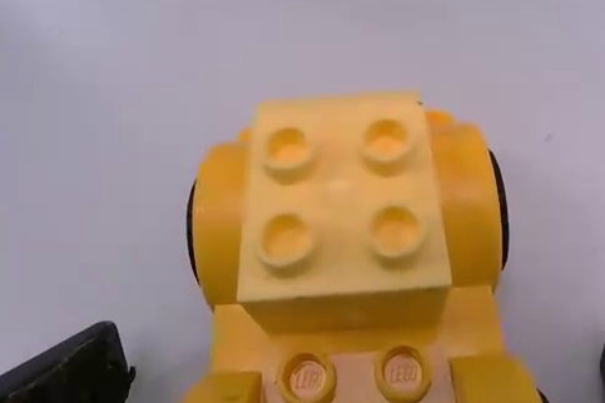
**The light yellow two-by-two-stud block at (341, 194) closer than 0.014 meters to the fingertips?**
nope

